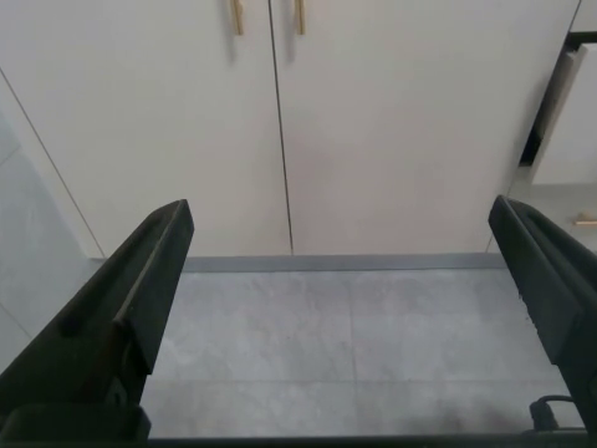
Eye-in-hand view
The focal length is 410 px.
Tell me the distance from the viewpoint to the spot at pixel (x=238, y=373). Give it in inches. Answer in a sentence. The distance between the lens and the spot at pixel (x=238, y=373) is 32.3 in.
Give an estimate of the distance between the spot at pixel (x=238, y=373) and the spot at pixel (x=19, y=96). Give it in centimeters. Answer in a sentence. The distance separating the spot at pixel (x=238, y=373) and the spot at pixel (x=19, y=96) is roughly 62.0 cm.
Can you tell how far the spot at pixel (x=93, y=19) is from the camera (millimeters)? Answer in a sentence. The range from the camera to the spot at pixel (x=93, y=19) is 568 mm.
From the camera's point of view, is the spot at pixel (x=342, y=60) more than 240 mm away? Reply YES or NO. YES.
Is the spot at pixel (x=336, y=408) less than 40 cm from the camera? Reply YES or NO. NO.
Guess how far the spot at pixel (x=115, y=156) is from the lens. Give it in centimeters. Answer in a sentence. The range from the camera to the spot at pixel (x=115, y=156) is 71.9 cm.
